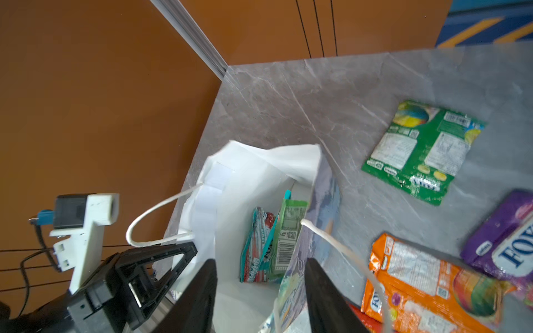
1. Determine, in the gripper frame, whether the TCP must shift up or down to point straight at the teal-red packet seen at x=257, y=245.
down
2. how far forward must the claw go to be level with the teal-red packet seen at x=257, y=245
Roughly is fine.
roughly 18cm
